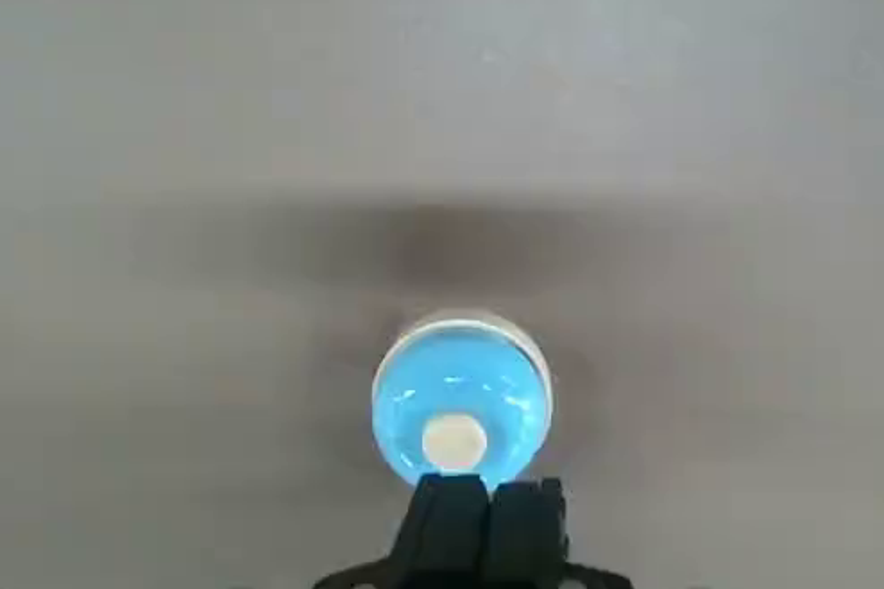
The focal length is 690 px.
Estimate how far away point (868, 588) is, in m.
0.273
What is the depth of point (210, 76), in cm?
22.3
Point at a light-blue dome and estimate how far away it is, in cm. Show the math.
Position in the image: (460, 401)
Opposite edges: (373, 401), (553, 401)
Size in the image = 553 - 373 = 180 px
Real size: about 6.0 cm
Distance from the camera = focal length * real size / size in the image = 690 * 6.0 / 180 = 23.0 cm
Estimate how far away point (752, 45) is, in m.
0.225
